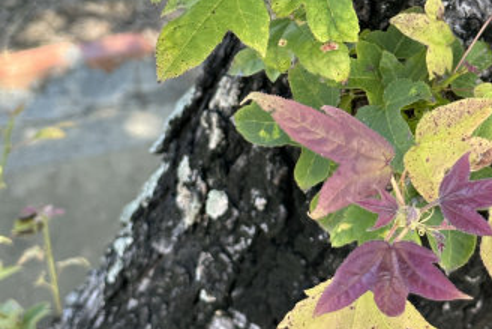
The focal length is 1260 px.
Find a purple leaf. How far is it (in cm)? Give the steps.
Position in the image: (387, 278)
Opposite edges: (326, 289), (441, 272)
Apparent size = √((441 - 326)² + (289 - 272)²) = 116 px
Physical size ≈ 4.3 cm
Distance from the camera = focal length · physical size / apparent size = 1260 · 4.3 / 116 = 46.7 cm
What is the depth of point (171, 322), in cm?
73.1
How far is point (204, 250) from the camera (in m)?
0.717
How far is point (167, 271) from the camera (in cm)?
73.6
